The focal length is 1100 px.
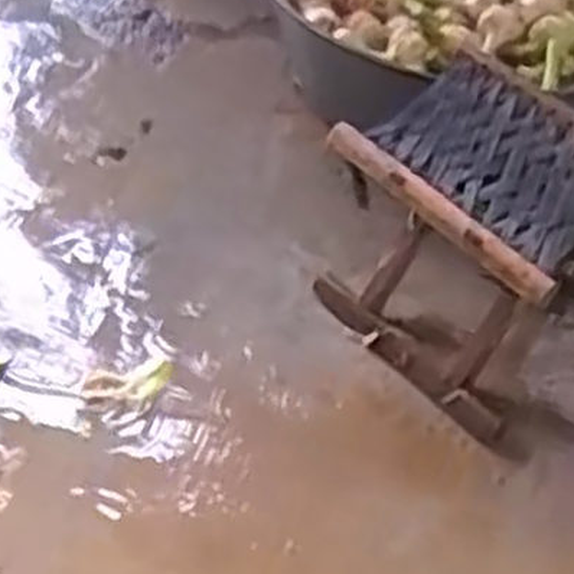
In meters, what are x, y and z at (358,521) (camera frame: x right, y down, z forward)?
(0.073, 0.233, 1.132)

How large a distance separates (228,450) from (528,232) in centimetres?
39.0

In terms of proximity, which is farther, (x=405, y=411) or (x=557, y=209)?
(x=405, y=411)

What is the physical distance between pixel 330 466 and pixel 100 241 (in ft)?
1.30

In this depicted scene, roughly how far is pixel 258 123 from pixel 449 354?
0.45m

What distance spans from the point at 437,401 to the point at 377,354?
8.6 cm

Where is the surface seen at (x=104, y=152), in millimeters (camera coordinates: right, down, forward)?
(-231, -172, 1404)

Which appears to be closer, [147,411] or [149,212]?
[147,411]

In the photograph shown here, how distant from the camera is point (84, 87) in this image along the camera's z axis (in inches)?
58.92

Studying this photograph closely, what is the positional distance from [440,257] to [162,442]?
35.7 centimetres

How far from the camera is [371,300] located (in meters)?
1.23

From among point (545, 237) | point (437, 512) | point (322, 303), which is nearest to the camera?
point (545, 237)

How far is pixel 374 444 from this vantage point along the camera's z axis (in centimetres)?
117.4

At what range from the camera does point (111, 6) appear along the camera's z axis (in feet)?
5.25

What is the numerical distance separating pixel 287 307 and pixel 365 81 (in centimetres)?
33.0

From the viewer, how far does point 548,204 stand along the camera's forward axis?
1.04 meters

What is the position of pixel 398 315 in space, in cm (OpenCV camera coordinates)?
(12.5, 3.1, 122.9)

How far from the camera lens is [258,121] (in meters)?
1.45

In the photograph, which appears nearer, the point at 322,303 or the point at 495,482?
the point at 495,482

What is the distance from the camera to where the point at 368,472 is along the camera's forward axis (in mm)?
1160

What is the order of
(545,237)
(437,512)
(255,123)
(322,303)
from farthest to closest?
(255,123) → (322,303) → (437,512) → (545,237)

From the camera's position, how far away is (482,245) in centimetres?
100.1

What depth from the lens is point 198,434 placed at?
1.19 metres
